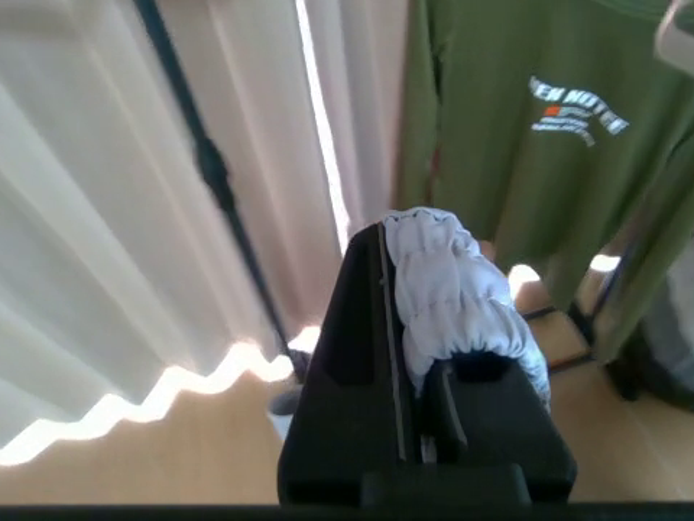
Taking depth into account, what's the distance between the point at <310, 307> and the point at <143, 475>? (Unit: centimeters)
57 centimeters
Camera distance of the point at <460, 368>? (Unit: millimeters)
86 millimeters
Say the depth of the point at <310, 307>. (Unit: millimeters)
1235 millimeters
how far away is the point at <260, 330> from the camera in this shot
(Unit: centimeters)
120 centimeters
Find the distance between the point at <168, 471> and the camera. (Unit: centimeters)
117 centimeters
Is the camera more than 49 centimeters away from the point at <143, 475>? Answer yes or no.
Yes
